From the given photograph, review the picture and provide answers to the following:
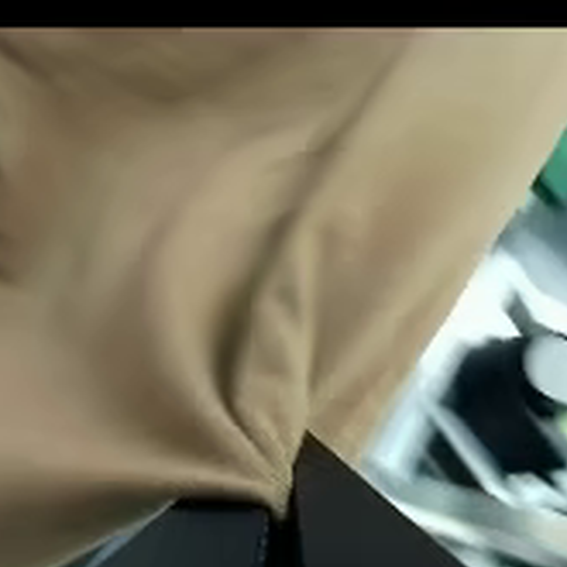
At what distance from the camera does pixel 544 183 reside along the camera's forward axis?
3.024 feet

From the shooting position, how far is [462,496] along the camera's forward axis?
0.603 m

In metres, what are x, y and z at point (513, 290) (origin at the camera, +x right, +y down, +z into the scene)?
(0.249, 0.008, 0.896)

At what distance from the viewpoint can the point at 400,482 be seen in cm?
66.9

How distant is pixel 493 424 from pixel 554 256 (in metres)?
0.318

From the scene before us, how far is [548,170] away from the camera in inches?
35.92

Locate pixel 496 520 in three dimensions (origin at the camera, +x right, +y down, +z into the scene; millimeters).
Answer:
(146, 162, 557)

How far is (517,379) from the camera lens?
0.728 metres

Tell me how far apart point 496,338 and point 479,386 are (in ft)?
0.322

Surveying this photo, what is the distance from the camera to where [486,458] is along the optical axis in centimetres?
77.0

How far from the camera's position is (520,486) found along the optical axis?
77.9 centimetres

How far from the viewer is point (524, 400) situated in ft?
2.366

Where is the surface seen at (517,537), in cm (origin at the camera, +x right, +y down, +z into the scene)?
(15.4, 16.8, 53.7)

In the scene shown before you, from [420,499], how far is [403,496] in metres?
0.019

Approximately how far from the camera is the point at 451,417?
0.760 m
